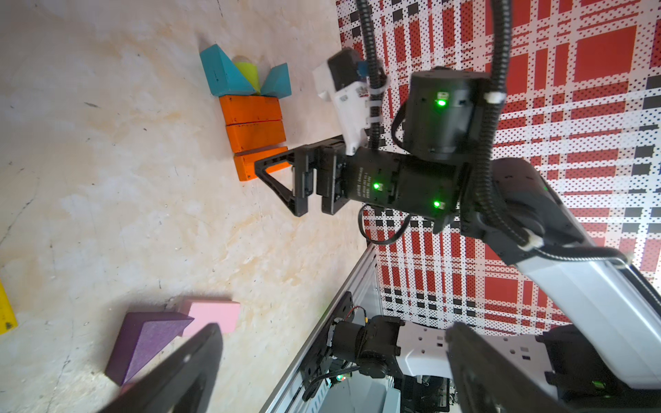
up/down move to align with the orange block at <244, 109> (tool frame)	up by 2.3in
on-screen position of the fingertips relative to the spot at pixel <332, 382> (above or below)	above
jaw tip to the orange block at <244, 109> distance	10.2in
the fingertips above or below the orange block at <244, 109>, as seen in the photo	below
